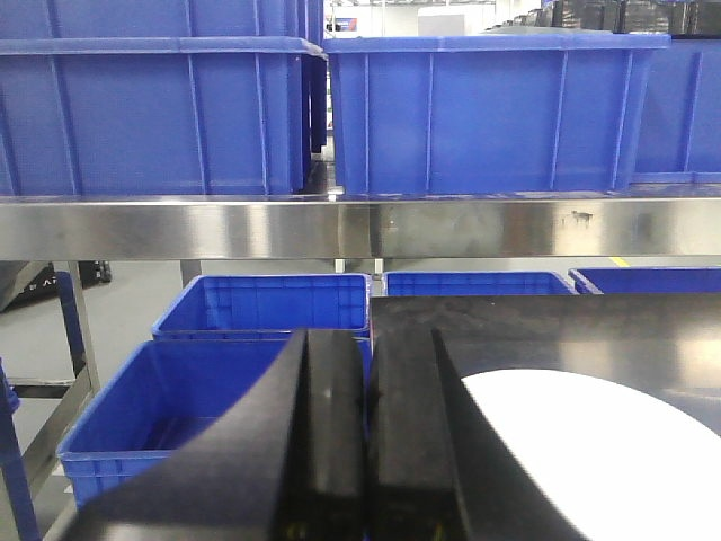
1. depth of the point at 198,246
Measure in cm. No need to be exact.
56 cm.
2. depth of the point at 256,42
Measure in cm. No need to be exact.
54 cm.
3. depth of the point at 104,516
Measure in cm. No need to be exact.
6 cm.
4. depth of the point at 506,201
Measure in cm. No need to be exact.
56 cm.
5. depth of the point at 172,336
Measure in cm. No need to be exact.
111 cm.
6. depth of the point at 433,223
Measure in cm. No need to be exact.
57 cm.
